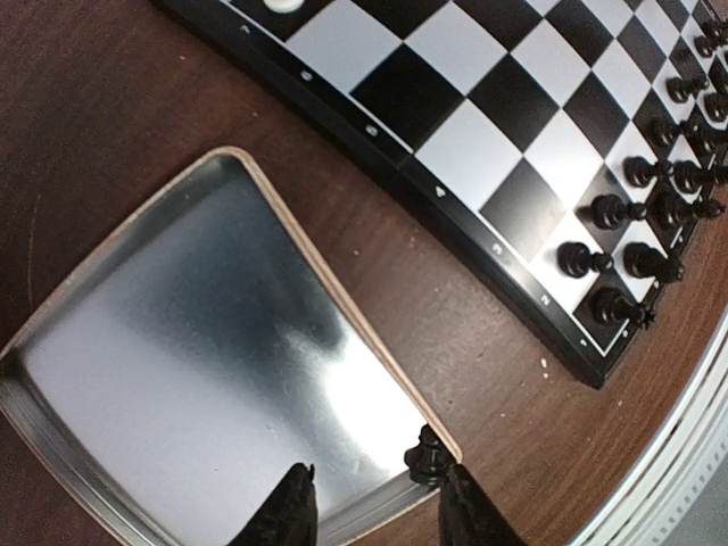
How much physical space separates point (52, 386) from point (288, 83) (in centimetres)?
17.2

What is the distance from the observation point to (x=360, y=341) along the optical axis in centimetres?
15.3

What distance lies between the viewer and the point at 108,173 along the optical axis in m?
0.129

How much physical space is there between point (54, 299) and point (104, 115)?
0.264ft

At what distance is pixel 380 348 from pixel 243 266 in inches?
2.46

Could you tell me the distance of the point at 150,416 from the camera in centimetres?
14.4

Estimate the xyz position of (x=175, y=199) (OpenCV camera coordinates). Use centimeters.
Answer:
(-7.6, -3.2, 13.1)

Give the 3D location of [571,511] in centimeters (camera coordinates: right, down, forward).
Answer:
(12.5, 14.3, 19.1)

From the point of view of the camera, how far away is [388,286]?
0.503 ft

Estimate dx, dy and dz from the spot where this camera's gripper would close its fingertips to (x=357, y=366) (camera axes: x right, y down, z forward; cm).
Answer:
(-0.8, -1.9, 6.1)

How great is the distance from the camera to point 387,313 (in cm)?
15.5

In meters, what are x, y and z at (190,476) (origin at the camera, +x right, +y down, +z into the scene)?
(-0.086, 0.090, 0.150)

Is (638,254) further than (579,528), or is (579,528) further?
(579,528)

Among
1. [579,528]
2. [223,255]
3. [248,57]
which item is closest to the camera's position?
[248,57]

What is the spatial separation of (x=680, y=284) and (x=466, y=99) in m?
0.175

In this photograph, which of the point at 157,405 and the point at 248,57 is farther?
the point at 157,405

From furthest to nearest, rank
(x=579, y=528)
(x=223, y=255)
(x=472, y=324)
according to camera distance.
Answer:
(x=579, y=528) → (x=472, y=324) → (x=223, y=255)

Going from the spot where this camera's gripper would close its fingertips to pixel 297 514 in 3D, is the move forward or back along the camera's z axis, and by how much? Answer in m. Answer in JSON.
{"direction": "back", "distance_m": 0.025}

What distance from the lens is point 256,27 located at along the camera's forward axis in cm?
11.7

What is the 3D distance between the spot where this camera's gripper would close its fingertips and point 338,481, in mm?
80

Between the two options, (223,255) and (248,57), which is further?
(223,255)

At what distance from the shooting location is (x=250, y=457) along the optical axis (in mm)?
153

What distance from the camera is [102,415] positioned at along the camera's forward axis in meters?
0.140

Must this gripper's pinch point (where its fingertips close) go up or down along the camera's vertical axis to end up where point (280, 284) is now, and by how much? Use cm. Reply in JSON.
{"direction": "up", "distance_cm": 5.3}

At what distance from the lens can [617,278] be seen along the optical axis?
0.503 ft

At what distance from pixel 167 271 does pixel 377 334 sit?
0.290 feet

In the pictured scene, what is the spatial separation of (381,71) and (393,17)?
2.5 centimetres
